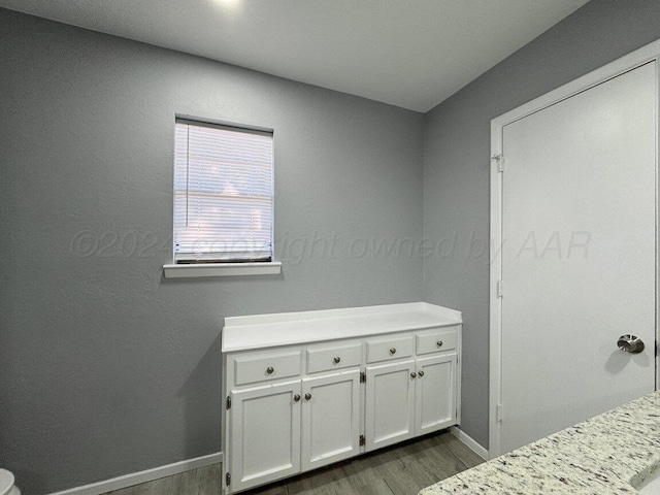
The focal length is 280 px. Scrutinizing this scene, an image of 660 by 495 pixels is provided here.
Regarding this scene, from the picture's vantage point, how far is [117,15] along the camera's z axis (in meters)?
1.50

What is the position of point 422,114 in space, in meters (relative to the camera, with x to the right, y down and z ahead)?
(0.84, -1.21, 2.54)

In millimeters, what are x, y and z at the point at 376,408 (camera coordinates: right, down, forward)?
(304, 1046, 1802)

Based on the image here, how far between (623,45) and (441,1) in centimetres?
85

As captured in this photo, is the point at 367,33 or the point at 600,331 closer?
the point at 600,331

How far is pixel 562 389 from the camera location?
4.89ft

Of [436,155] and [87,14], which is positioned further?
[436,155]

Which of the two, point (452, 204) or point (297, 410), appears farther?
point (452, 204)

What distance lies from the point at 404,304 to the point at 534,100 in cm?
167

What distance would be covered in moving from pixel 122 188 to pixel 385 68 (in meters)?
1.87

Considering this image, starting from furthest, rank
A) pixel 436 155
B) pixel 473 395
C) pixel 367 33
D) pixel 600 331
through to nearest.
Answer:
pixel 436 155
pixel 473 395
pixel 367 33
pixel 600 331

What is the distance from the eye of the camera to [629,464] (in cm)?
59

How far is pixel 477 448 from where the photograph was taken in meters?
1.94

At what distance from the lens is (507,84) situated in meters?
1.80

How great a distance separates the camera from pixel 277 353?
5.16 feet

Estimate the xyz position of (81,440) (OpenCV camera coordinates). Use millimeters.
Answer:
(-1396, 1089, 1564)

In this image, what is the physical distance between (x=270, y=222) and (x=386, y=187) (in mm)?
1029

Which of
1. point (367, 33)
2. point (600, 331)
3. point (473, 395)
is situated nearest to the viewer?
point (600, 331)

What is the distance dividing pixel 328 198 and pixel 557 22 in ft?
5.39

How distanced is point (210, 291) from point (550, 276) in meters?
2.05

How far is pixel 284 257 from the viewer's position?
2018mm

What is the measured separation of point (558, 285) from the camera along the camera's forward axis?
153cm

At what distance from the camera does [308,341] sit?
1625 millimetres
